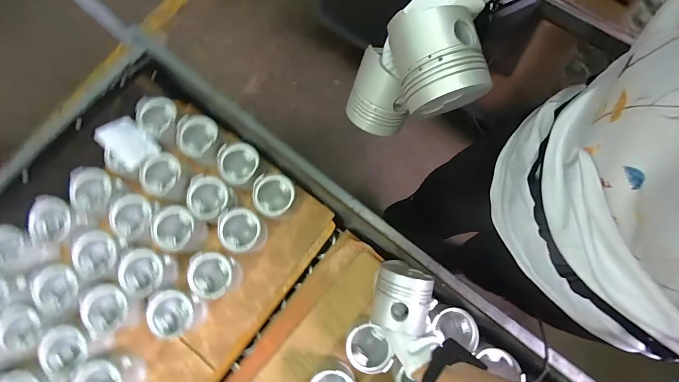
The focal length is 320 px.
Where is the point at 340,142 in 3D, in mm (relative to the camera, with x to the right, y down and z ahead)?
(4, -194, 1295)

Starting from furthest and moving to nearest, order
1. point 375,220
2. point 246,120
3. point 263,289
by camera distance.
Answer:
point 263,289, point 246,120, point 375,220

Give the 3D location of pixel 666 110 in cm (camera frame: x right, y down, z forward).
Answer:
(20.0, -4.9, 19.7)

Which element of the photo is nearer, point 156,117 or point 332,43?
point 156,117

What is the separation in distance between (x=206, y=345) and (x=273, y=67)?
1.07 m

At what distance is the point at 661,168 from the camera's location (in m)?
0.20

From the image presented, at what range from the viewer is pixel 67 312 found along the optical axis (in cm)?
61.2

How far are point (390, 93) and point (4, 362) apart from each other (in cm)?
85.2

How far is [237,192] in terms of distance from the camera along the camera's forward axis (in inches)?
28.04

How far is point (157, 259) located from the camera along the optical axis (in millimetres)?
636

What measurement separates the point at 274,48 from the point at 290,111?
0.906ft

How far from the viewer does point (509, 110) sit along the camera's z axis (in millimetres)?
1040

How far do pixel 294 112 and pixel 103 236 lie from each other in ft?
2.80

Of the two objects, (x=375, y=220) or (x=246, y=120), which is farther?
(x=246, y=120)

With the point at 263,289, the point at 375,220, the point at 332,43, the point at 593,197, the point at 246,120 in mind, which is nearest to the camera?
the point at 593,197

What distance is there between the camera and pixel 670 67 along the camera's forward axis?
0.19 meters

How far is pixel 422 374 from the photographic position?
1.487ft

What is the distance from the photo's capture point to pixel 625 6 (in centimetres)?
106.1

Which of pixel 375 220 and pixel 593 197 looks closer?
pixel 593 197

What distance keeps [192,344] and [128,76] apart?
56.3cm

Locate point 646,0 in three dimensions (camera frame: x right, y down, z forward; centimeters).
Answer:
(98.6, -61.0, 103.6)

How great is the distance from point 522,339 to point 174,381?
647mm

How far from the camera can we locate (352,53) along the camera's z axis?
1377mm
